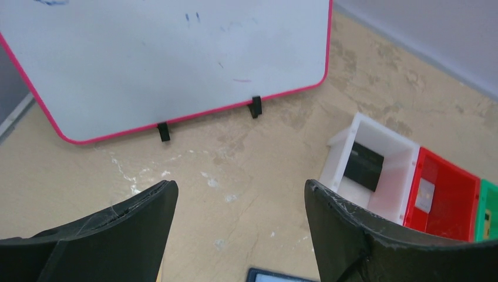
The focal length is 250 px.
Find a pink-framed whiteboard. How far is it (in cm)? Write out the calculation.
Location: (164, 59)
Endpoints: (19, 72), (327, 72)
Apparent span = 327 - 19 = 308 px
Physical span ≈ 42.2 cm
Depth = focal length × physical span / apparent span = 250 × 42.2 / 308 = 34.3 cm
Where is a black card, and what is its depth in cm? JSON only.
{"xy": [364, 166], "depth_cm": 44.5}
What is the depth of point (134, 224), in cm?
9.4
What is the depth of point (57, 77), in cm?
30.0
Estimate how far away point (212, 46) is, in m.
0.346
